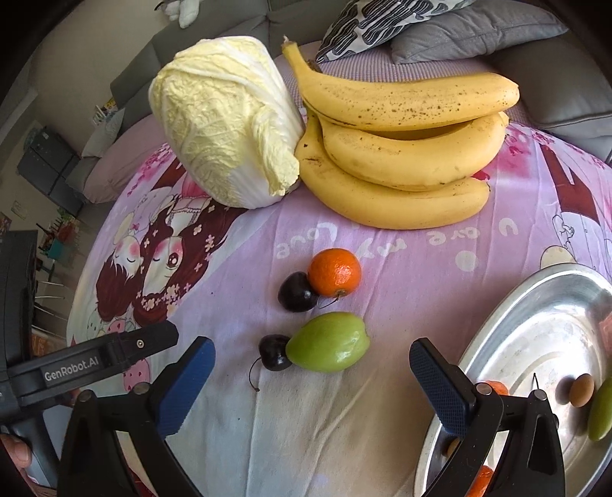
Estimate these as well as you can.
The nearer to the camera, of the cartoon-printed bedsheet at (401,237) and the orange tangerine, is the orange tangerine.
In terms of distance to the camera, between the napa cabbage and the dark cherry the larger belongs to the dark cherry.
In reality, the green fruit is 5.2cm wide.
